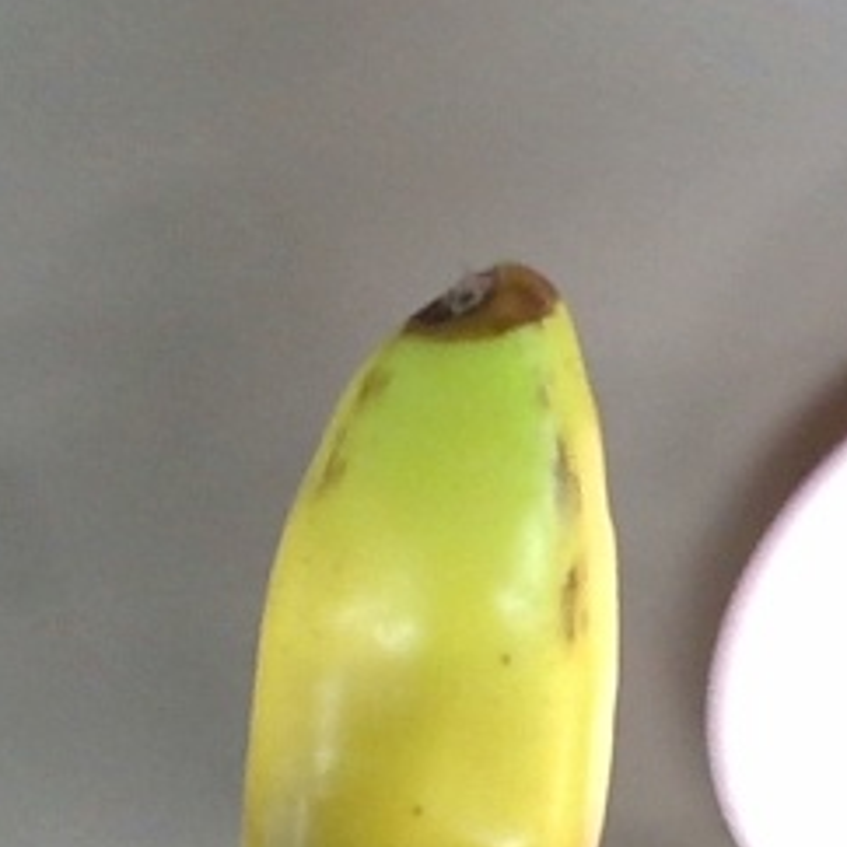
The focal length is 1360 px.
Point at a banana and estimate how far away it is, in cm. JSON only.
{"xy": [435, 680], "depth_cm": 12.6}
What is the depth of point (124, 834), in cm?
36.0
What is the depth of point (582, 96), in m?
0.266
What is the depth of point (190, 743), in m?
0.345
